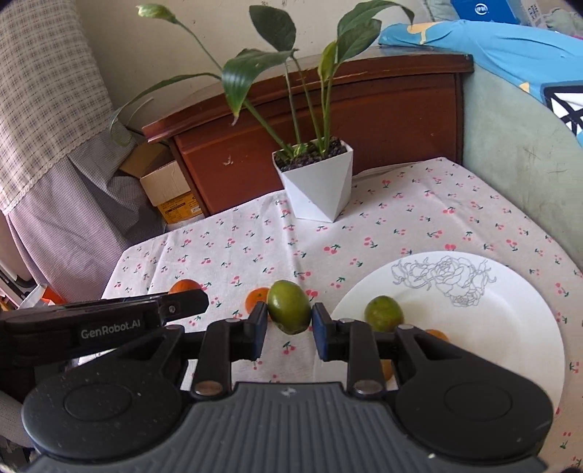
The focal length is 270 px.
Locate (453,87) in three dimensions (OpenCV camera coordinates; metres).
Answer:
(0.258, -0.245, 0.312)

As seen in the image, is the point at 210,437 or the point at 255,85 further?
the point at 255,85

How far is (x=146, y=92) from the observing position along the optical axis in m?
0.239

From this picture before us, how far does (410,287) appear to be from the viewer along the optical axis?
0.721ft

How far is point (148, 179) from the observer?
1.643 ft

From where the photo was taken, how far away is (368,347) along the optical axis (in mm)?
76

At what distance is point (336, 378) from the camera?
177 mm

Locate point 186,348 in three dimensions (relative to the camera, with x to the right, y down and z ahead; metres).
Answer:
(-0.035, 0.036, 0.085)

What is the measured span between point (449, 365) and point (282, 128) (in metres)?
0.351

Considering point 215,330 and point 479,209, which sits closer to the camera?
point 215,330

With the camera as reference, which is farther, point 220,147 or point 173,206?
point 173,206

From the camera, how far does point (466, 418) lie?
0.128ft

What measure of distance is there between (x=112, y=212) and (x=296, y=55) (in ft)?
1.977

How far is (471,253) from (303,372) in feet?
0.662

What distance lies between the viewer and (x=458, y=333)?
0.581 ft

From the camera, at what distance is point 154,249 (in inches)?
15.73

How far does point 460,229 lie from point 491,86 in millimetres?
231

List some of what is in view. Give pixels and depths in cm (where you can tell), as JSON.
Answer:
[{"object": "green fruit", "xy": [289, 306], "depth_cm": 14.0}, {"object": "loose orange", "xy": [257, 298]}, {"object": "white plate", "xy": [510, 309], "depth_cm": 16.6}]
